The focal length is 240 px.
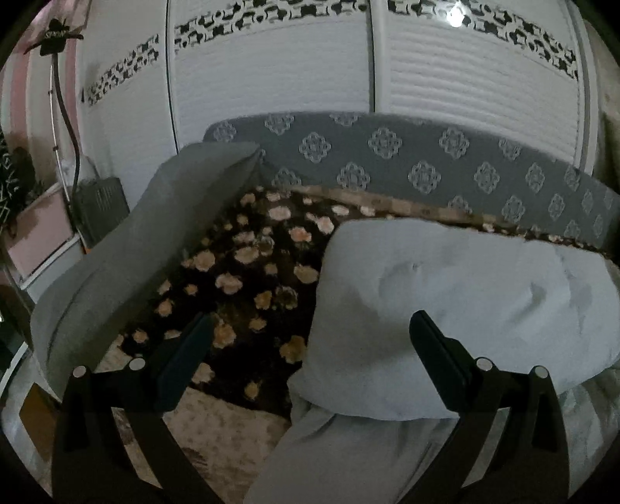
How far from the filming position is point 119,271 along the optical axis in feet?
1.014

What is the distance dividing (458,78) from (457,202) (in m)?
0.481

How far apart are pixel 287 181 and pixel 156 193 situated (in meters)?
0.341

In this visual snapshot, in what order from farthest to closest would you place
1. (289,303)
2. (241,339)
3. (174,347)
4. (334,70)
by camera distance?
(334,70) → (289,303) → (241,339) → (174,347)

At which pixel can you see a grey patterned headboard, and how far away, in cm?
(387, 155), 54.1 cm

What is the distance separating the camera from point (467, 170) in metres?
0.488

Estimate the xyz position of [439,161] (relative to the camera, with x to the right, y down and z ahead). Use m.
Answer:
(0.319, -0.214, 0.506)

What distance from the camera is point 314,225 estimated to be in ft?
1.537

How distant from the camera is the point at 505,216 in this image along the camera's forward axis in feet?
1.578

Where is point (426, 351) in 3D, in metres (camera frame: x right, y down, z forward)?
(0.051, 0.046, 0.090)

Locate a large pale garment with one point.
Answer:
(445, 309)

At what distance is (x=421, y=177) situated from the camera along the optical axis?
0.530m

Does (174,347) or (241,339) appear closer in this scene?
(174,347)

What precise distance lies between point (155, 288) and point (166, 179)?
0.895 feet

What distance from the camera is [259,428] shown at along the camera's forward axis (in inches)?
7.50

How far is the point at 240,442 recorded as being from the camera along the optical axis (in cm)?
17.6

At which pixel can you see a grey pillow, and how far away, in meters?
(135, 252), 0.344 meters

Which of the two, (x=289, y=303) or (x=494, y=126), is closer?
(x=289, y=303)

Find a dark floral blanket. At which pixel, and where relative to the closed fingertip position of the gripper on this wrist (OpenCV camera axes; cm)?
[252,271], offset (-9.5, 0.4, 25.2)

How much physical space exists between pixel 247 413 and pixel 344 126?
2.022 ft

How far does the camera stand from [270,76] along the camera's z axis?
0.741 meters
